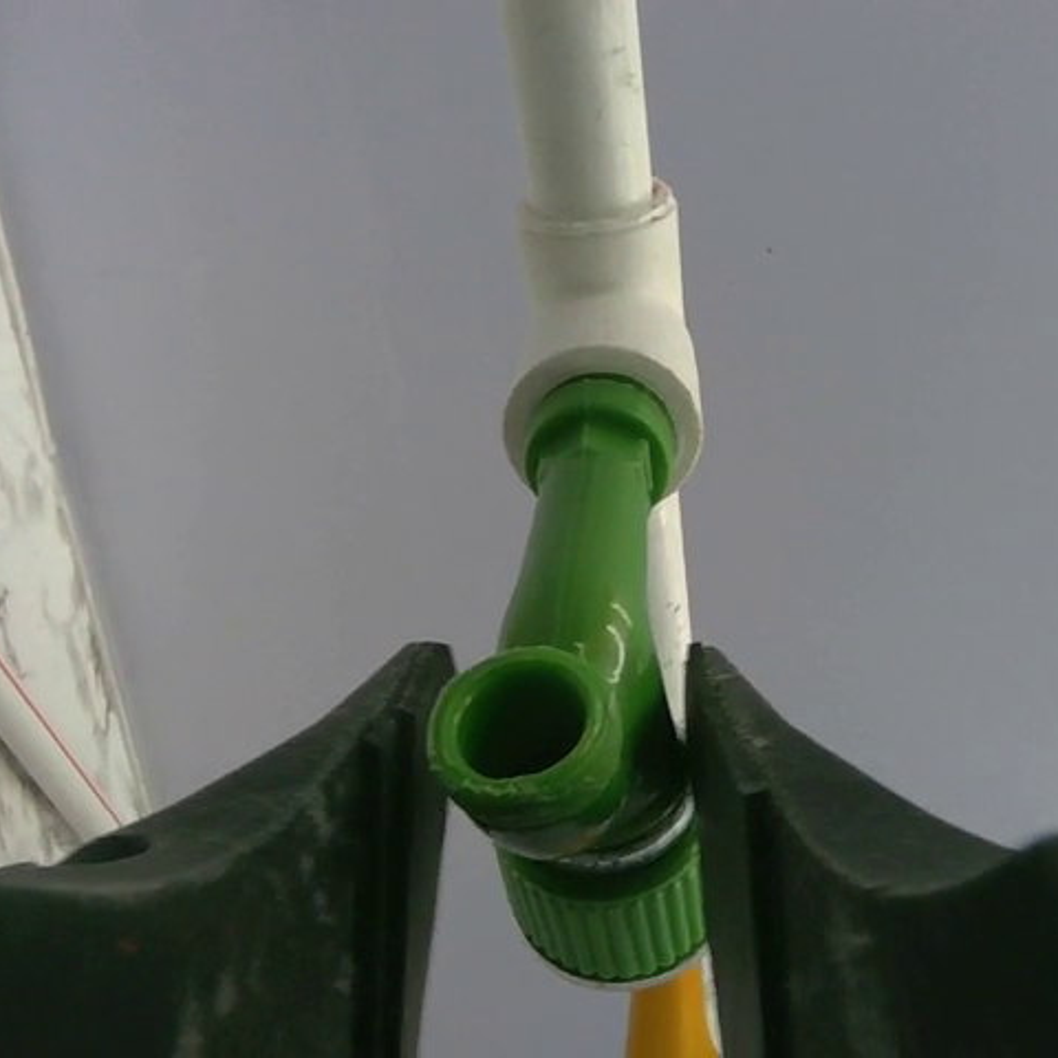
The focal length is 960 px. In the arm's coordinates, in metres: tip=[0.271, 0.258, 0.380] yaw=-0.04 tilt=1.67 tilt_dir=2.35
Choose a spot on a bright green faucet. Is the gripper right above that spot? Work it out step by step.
Bright green faucet: pixel (583, 664)
Spot straight below the gripper: left of the picture
Error right in the picture ≈ -0.005 m, ignoring height (the point only appears right of the landing spot because of the viewpoint)
Error up in the picture ≈ -0.039 m
Picture right, in the arm's axes = (cos(yaw), sin(yaw)) = (cos(-0.04), sin(-0.04)) = (0.999, -0.040)
Picture up, in the arm's axes = (-sin(yaw), cos(yaw)) = (0.040, 0.999)
Move = error right × picture right + error up × picture up = -0.005 × (0.999, -0.040) + (-0.039) × (0.040, 0.999) = (-0.007, -0.039) m
New position = tip + move = (0.271, 0.258) + (-0.007, -0.039) = (0.264, 0.219) m
Distance to move = √((-0.007)² + (-0.039)²) = 0.040 m
Lined up (within 0.02 m)? 0.040 ≥ 0.02, so no
